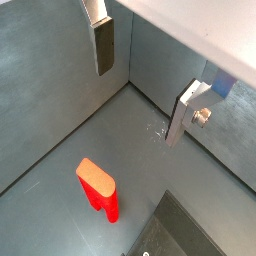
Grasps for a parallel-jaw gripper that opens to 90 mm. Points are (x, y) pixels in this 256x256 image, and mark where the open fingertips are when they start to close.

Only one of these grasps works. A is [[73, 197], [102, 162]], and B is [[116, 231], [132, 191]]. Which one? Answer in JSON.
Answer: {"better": "A", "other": "slips"}

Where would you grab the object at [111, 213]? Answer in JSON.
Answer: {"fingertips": [[89, 207], [108, 172]]}

